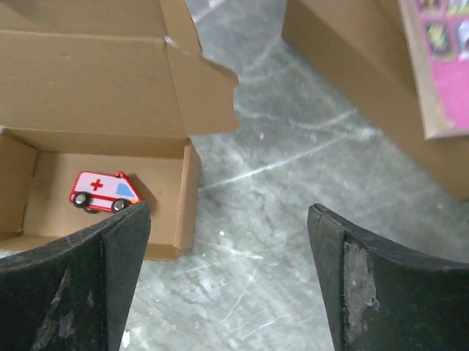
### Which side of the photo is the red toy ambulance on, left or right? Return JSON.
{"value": "left"}

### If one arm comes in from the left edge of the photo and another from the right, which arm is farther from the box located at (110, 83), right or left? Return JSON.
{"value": "right"}

